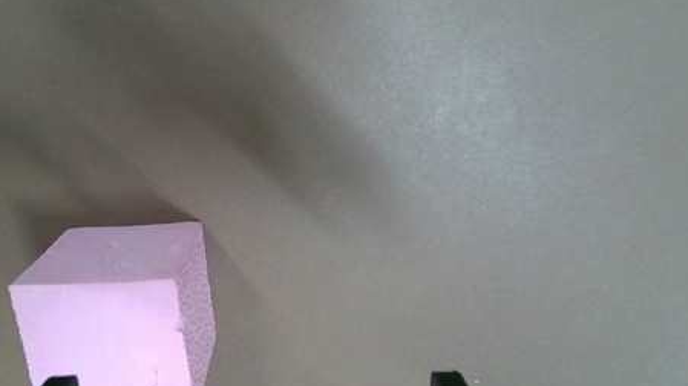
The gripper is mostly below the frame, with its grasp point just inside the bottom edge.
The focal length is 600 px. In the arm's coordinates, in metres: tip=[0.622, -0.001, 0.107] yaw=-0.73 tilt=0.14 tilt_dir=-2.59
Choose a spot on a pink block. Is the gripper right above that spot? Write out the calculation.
Pink block: at (114, 311)
Spot straight below the gripper: (279, 235)
Offset right in the image ≈ -0.059 m
Offset up in the image ≈ -0.008 m
Image right, in the arm's axes = (cos(yaw), sin(yaw)) = (cos(-0.73), sin(-0.73)) = (0.745, -0.667)
Image up, in the arm's axes = (-sin(yaw), cos(yaw)) = (0.667, 0.745)
Move = offset right · image right + offset up · image up = -0.059 · (0.745, -0.667) + (-0.008) · (0.667, 0.745) = (-0.049, 0.033) m
Goal = tip + move = (0.622, -0.001) + (-0.049, 0.033) = (0.573, 0.032) m
Length of the move = √((-0.049)² + 0.033²) = 0.059 m
Lined up (within 0.02 m)? 0.059 ≥ 0.02, so no
